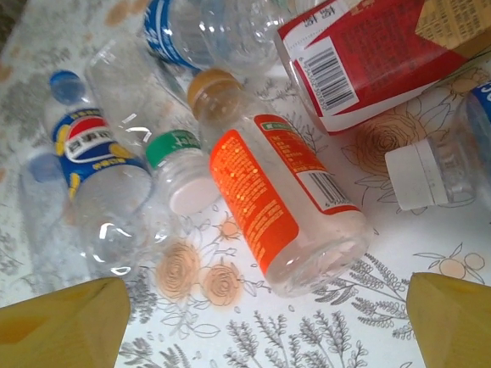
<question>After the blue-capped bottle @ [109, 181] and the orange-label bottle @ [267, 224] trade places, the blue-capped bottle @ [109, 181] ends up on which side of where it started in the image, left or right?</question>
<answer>right</answer>
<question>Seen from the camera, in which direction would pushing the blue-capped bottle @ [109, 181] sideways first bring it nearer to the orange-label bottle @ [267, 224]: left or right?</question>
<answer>right</answer>
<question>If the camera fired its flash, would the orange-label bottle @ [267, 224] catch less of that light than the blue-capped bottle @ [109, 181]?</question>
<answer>no</answer>
